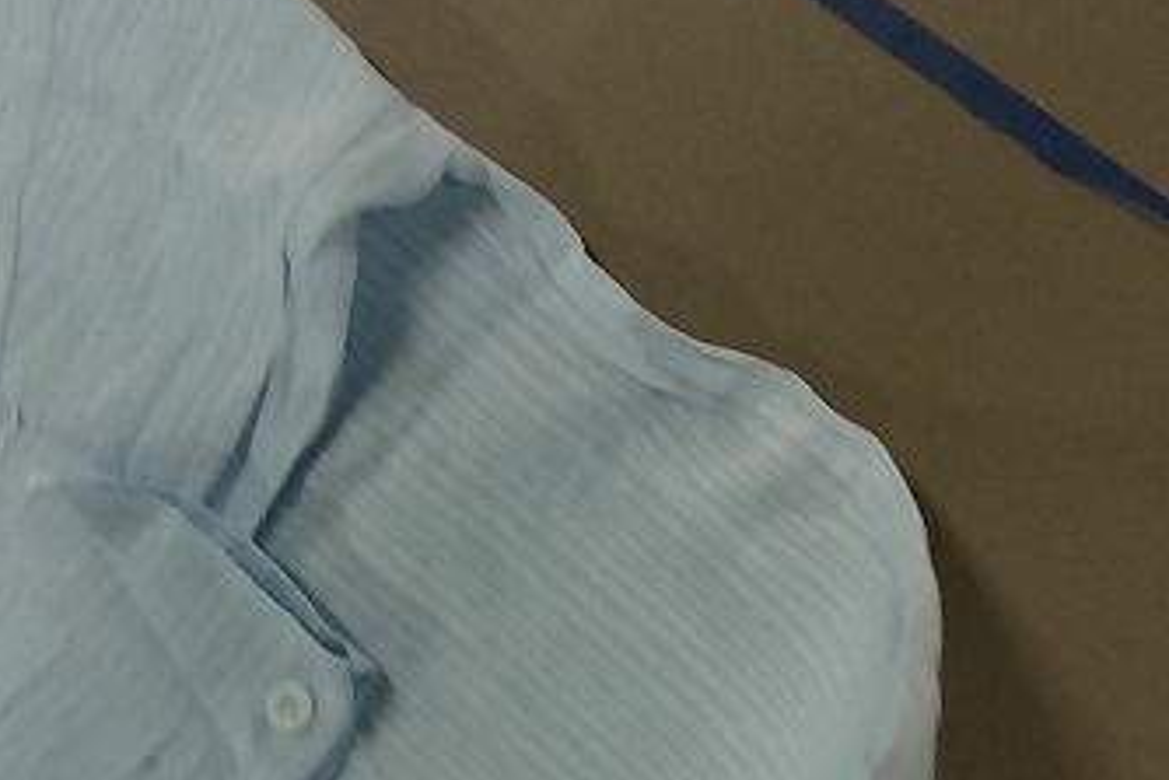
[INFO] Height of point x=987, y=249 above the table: 0 millimeters
